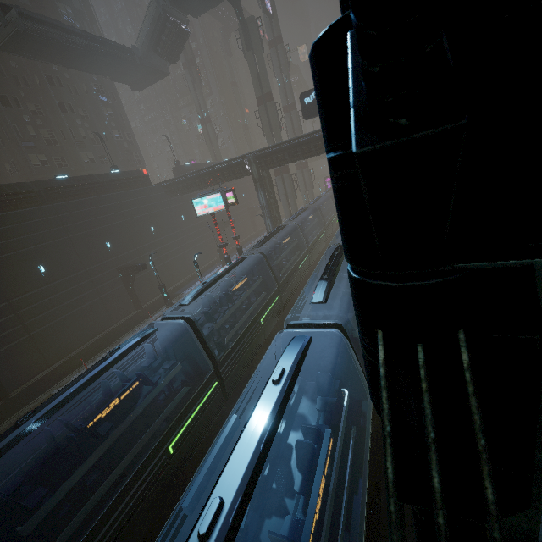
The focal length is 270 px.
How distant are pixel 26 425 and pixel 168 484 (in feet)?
17.0

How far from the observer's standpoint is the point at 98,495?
7.65 m

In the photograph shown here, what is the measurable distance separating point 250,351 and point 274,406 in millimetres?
10213

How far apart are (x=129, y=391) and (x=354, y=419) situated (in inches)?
289

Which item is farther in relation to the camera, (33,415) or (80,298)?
(80,298)

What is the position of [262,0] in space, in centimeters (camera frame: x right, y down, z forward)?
(-119, -3629, 3634)

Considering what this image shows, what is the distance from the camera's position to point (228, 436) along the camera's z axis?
596 cm

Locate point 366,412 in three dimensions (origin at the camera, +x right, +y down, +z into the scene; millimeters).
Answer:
(2865, 4240, 8148)

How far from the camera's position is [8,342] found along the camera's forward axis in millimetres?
19422

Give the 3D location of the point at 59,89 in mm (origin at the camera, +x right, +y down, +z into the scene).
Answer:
(-26095, -22435, 33469)

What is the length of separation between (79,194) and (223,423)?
2461 cm

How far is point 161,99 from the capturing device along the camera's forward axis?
227 feet

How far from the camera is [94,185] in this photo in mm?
26656

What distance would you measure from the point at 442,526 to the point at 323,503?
23.5 feet

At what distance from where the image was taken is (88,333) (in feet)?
80.6

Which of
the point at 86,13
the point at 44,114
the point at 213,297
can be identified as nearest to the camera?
the point at 213,297

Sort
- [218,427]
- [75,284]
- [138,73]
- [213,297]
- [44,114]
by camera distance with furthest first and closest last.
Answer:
1. [138,73]
2. [44,114]
3. [75,284]
4. [213,297]
5. [218,427]

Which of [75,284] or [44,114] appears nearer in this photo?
[75,284]

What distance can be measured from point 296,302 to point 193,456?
13729 millimetres

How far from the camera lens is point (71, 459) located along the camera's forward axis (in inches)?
301

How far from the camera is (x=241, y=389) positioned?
15.2m

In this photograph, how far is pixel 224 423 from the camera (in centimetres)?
1328

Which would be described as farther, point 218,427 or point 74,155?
point 74,155
